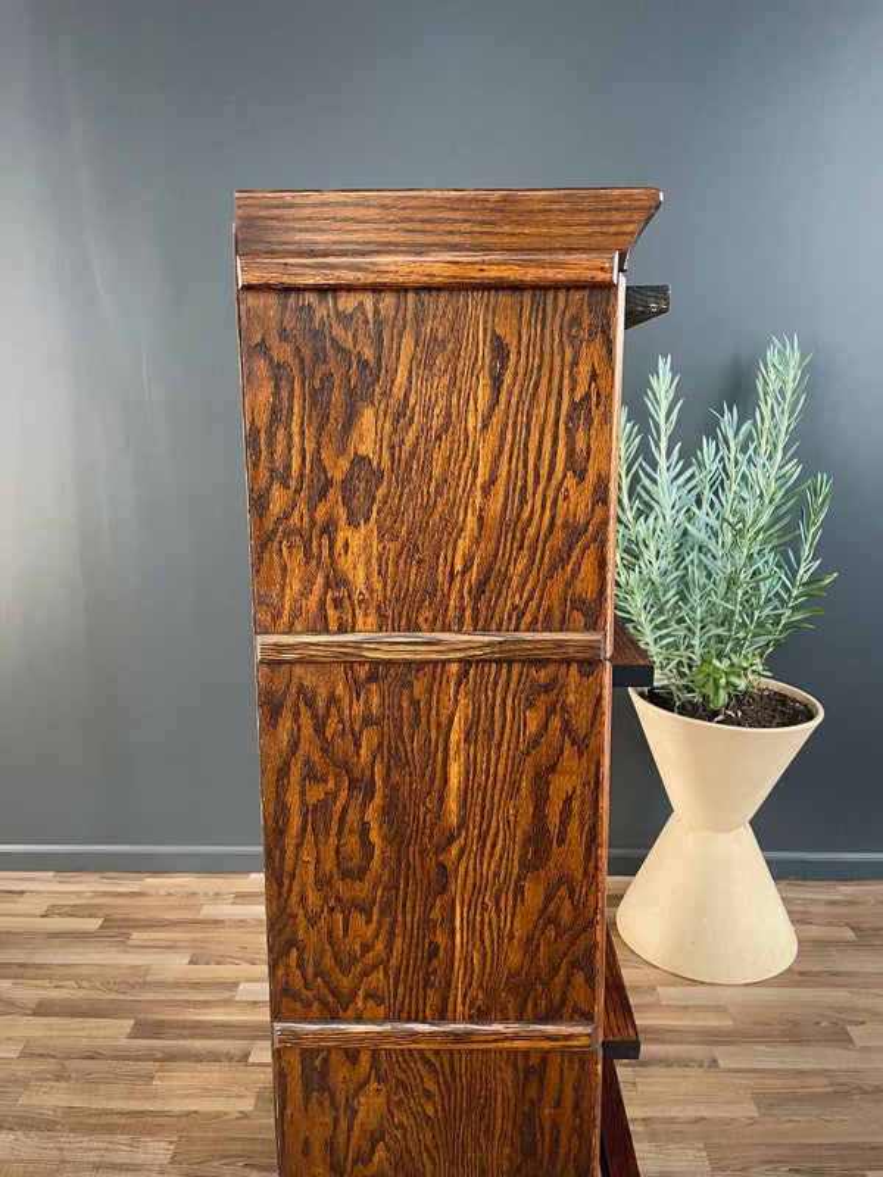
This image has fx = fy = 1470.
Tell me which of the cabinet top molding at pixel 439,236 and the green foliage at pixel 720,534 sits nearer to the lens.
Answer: The cabinet top molding is the nearer one.
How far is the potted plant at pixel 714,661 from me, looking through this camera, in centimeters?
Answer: Around 212 centimeters.
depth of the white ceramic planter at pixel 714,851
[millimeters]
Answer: 2203 millimeters or so.
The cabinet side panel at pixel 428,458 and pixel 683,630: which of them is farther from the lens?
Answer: It's pixel 683,630.
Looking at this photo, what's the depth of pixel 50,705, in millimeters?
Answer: I'd estimate 2512 millimeters.
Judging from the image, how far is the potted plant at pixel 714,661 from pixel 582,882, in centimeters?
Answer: That's roughly 75 centimeters.
